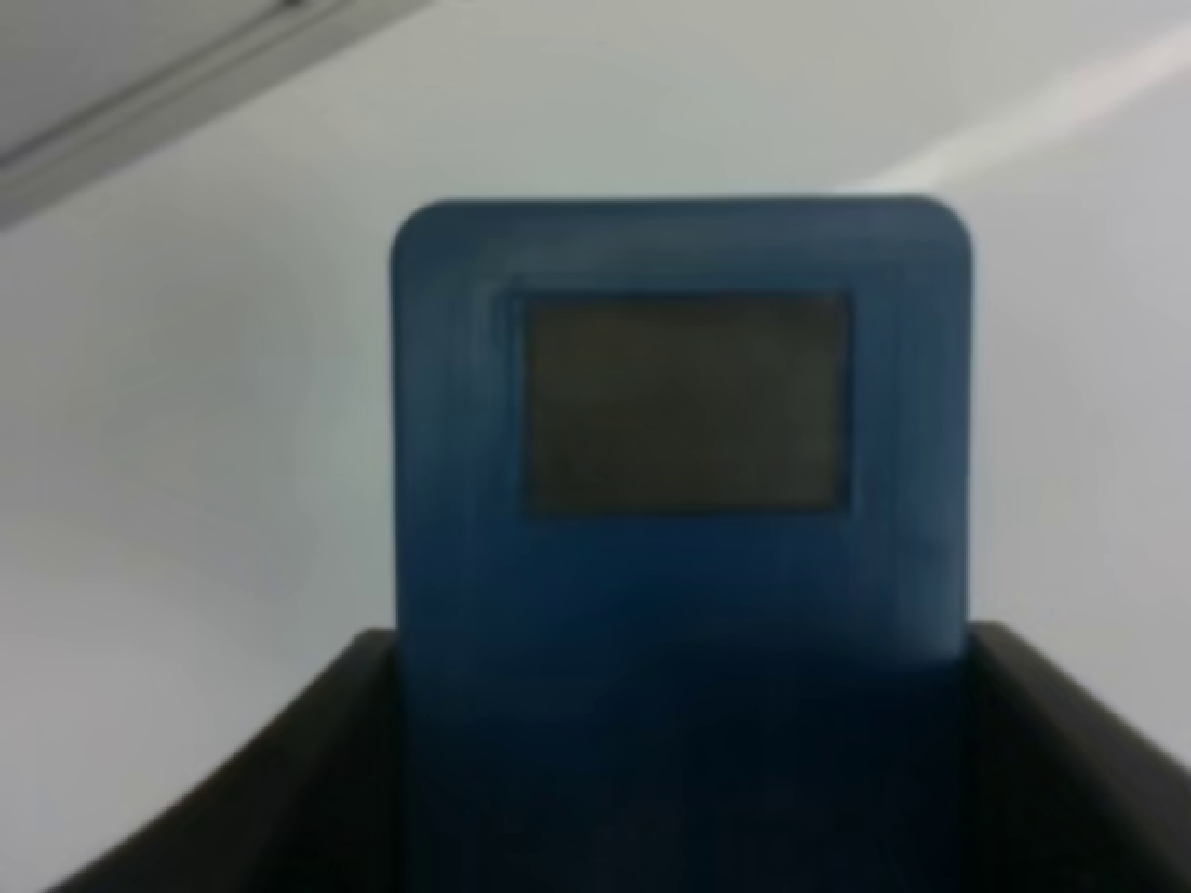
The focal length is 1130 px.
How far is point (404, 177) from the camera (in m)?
0.310
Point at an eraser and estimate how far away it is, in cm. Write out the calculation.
Pixel: (678, 466)
Endpoints: (397, 546), (964, 546)
Size in the image = 964 - 397 = 567 px
Real size ≈ 5.1 cm
Distance from the camera = focal length × real size / size in the image = 1130 × 5.1 / 567 = 10.2 cm
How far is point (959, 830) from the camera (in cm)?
10.4
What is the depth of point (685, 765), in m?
0.104
